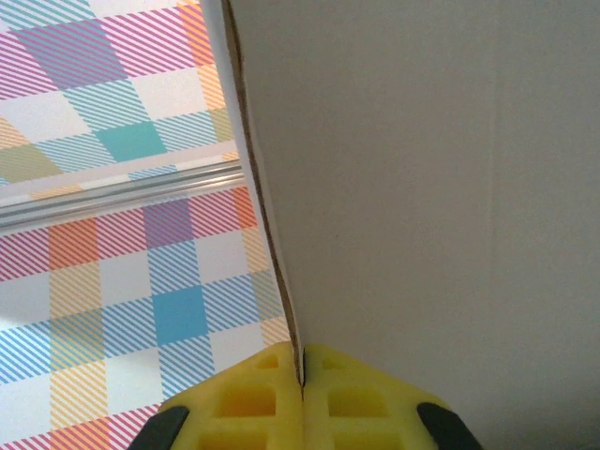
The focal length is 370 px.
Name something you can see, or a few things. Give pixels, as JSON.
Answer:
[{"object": "box panel", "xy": [441, 187]}]

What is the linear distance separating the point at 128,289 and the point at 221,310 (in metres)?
0.171

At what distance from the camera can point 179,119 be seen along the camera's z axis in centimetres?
57.5

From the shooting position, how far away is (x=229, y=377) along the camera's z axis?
0.074 meters

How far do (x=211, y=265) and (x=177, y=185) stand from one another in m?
0.171

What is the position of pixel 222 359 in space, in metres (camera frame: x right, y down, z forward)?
(-0.121, 0.221, 0.609)

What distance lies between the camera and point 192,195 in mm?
716

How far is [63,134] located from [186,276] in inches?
11.61

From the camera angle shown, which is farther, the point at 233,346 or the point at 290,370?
the point at 233,346

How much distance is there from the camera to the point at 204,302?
64.2cm

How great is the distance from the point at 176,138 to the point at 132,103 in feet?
0.333

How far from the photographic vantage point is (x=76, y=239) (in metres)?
0.678

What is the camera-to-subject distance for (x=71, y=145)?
0.571 m

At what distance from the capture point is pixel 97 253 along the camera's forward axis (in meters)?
0.669

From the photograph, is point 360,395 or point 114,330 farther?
point 114,330

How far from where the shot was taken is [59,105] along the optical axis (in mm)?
496

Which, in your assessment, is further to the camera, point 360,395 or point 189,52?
point 189,52

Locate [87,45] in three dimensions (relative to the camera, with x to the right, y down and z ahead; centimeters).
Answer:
(-24.2, -21.1, 42.5)
